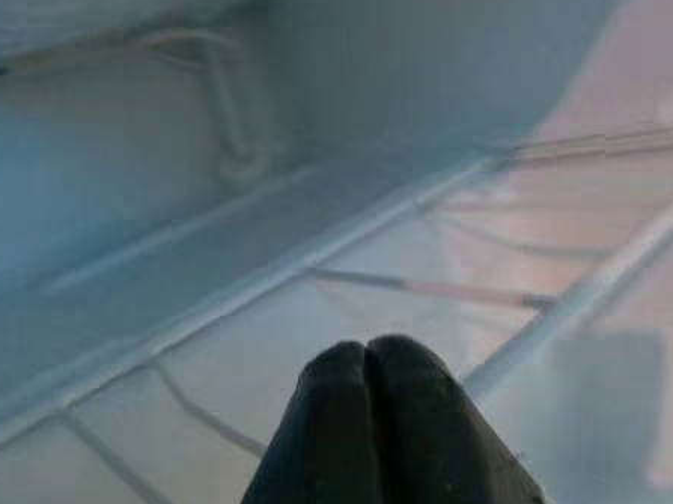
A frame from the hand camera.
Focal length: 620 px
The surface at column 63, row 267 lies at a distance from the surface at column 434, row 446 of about 0.265 m.
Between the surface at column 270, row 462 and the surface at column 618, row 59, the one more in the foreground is the surface at column 270, row 462.
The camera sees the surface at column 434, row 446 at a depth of 0.066 m.
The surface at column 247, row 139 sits 0.341 m from the camera.
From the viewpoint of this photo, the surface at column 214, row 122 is 0.328 m away.
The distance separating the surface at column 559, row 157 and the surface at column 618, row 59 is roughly 0.041 m.
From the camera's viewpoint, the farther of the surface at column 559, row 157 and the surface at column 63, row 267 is the surface at column 63, row 267.
